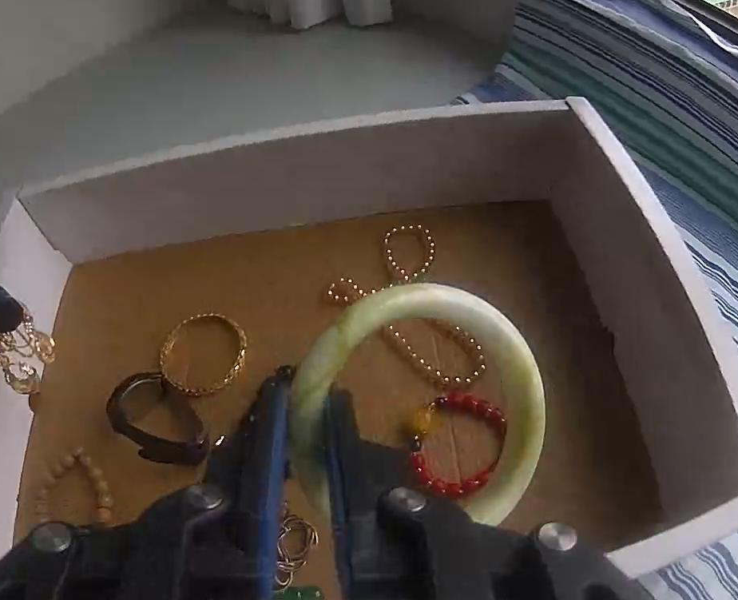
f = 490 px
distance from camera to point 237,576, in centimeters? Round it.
6 centimeters.

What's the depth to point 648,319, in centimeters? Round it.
28 centimeters.

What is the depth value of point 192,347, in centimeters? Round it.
35 centimeters.

